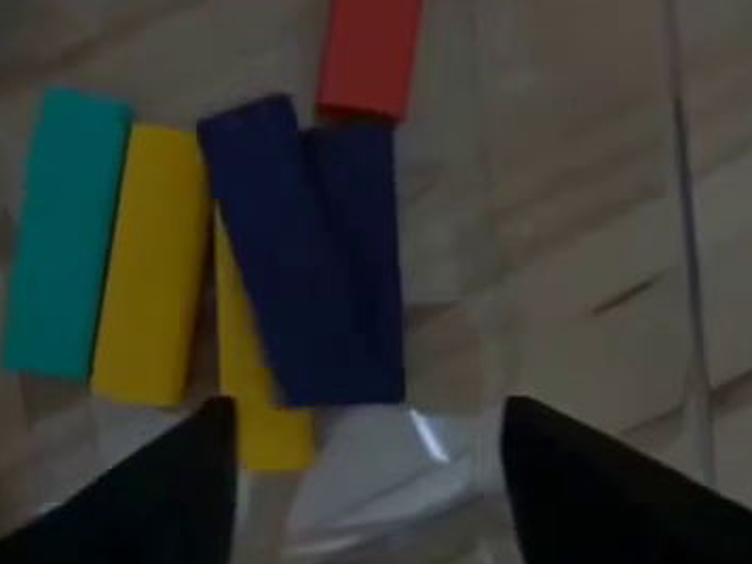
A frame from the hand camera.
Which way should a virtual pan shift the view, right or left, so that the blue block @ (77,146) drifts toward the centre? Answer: left
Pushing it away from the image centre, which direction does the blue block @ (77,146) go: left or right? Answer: left
